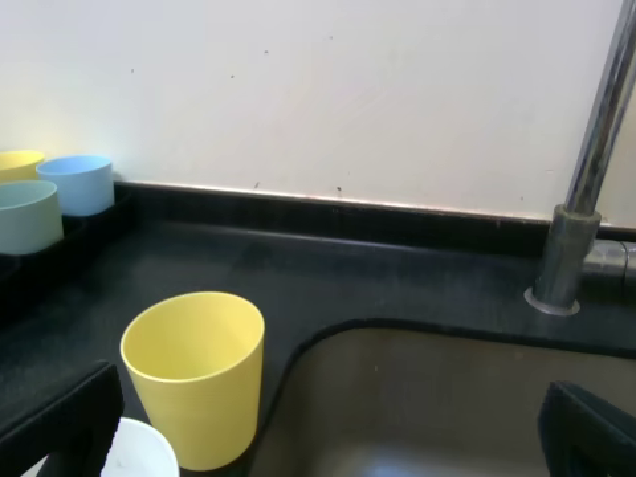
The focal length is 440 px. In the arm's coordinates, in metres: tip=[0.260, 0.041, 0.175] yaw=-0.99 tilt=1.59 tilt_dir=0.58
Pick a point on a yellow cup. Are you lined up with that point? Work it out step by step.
Yellow cup: pixel (192, 339)
Spot straight below the gripper: below the image
Error right in the image ≈ -0.093 m
Error up in the image ≈ 0.142 m
Image right, in the arm's axes = (cos(yaw), sin(yaw)) = (cos(-0.99), sin(-0.99)) = (0.549, -0.836)
Image up, in the arm's axes = (-sin(yaw), cos(yaw)) = (0.836, 0.549)
Move = error right · image right + error up · image up = -0.093 · (0.549, -0.836) + 0.142 · (0.836, 0.549) = (0.068, 0.156) m
Goal = tip + move = (0.260, 0.041) + (0.068, 0.156) = (0.328, 0.197) m
Distance to move = √(0.068² + 0.156²) = 0.170 m
Lined up (within 0.02 m)? 0.170 ≥ 0.02, so no
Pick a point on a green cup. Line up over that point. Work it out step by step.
Green cup: pixel (12, 210)
Spot straight below the gripper: below the image
Error right in the image ≈ -0.291 m
Error up in the image ≈ 0.276 m
Image right, in the arm's axes = (cos(yaw), sin(yaw)) = (cos(-0.99), sin(-0.99)) = (0.549, -0.836)
Image up, in the arm's axes = (-sin(yaw), cos(yaw)) = (0.836, 0.549)
Move = error right · image right + error up · image up = -0.291 · (0.549, -0.836) + 0.276 · (0.836, 0.549) = (0.071, 0.395) m
Goal = tip + move = (0.260, 0.041) + (0.071, 0.395) = (0.331, 0.436) m
Distance to move = √(0.071² + 0.395²) = 0.401 m
Lined up already (within 0.02 m)? 0.401 ≥ 0.02, so no
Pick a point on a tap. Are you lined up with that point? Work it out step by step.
Tap: pixel (575, 256)
Spot straight below the gripper: below the image
Error right in the image ≈ 0.210 m
Error up in the image ≈ 0.263 m
Image right, in the arm's axes = (cos(yaw), sin(yaw)) = (cos(-0.99), sin(-0.99)) = (0.549, -0.836)
Image up, in the arm's axes = (-sin(yaw), cos(yaw)) = (0.836, 0.549)
Move = error right · image right + error up · image up = 0.210 · (0.549, -0.836) + 0.263 · (0.836, 0.549) = (0.335, -0.031) m
Goal = tip + move = (0.260, 0.041) + (0.335, -0.031) = (0.595, 0.010) m
Distance to move = √(0.335² + (-0.031)²) = 0.336 m
Lined up (within 0.02 m)? 0.336 ≥ 0.02, so no
